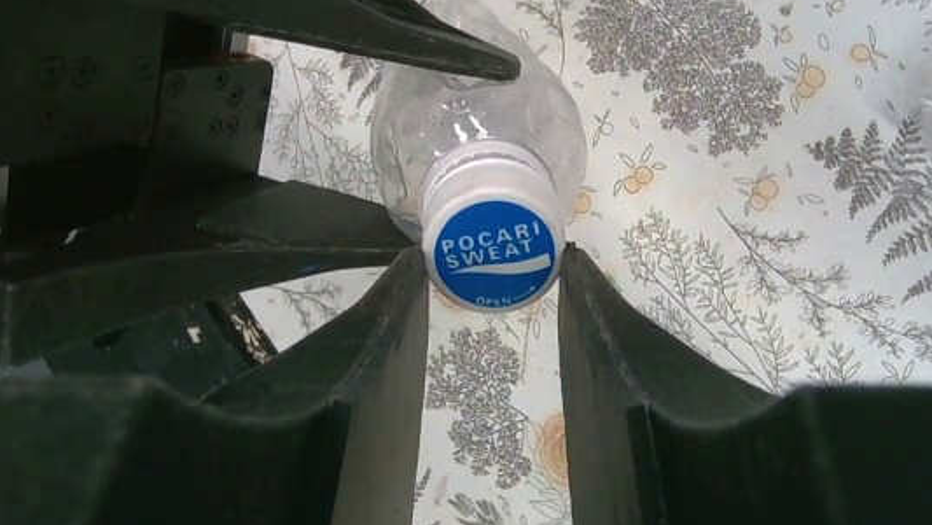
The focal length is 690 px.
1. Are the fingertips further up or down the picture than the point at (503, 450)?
Up.
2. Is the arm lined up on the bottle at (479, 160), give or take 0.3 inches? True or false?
False.
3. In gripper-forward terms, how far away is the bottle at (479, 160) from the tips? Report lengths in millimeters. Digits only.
14
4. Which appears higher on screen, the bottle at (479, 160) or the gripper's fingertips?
The bottle at (479, 160).
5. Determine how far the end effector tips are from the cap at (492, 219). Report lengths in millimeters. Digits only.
17
